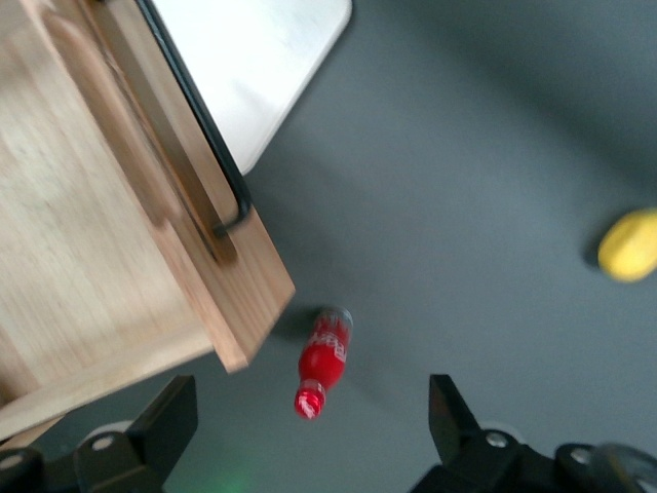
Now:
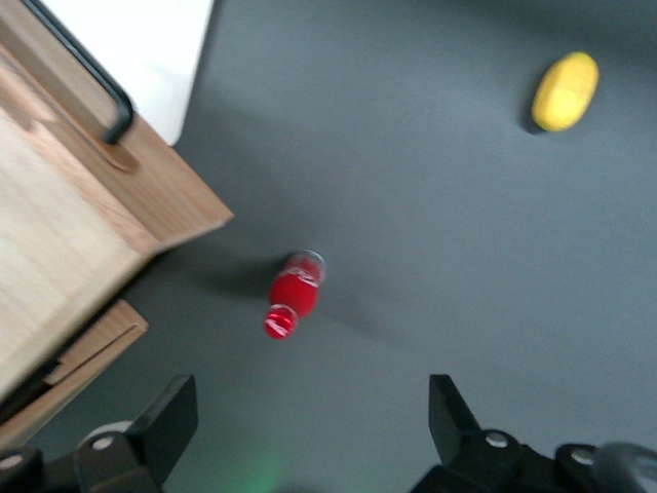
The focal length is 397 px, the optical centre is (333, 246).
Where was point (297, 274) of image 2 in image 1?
[331, 346]
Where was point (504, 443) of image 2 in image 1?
on the gripper
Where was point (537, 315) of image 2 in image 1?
[536, 431]
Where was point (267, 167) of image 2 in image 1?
[327, 221]
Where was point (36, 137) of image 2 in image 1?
[163, 235]
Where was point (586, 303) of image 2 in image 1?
[587, 434]
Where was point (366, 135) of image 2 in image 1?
[432, 221]
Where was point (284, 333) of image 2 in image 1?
[311, 411]
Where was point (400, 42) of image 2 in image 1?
[494, 146]
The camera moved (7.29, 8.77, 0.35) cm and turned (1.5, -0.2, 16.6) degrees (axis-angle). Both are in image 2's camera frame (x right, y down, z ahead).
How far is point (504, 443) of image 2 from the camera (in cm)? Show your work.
Match in image 1: it moves with the camera, so can't triangulate
Depth by eye ≈ 9.2 cm
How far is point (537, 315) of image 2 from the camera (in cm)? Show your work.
Match in image 1: (536, 431)
Lens distortion: small
Corrected for the turn = (536, 431) rotated by (-1.5, 0.2, -16.6) degrees = (586, 377)
Parallax in y = 377 - 315 = 62 px
Pixels from centre = 377 - 246 = 131 px
Depth = (focal length · move down - pixels from centre · move ahead) / parallax = (397 · 8.77 - 131 · 0.35) / 62 = (3481.69 - 45.85) / 62 = 3435.84 / 62 = 55.4 cm
